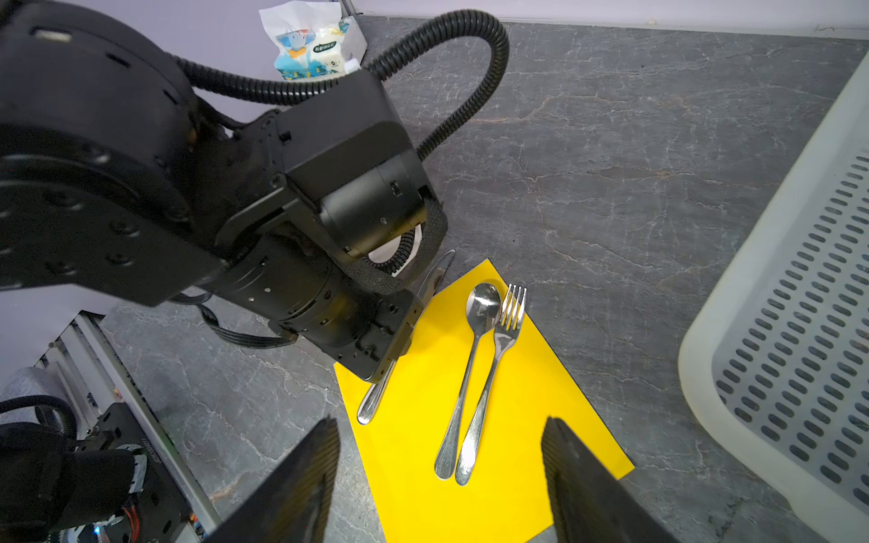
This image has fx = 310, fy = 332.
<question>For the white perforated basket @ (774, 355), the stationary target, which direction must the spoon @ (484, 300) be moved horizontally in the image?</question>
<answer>right</answer>
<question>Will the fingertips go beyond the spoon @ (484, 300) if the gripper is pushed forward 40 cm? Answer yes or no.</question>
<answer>yes</answer>
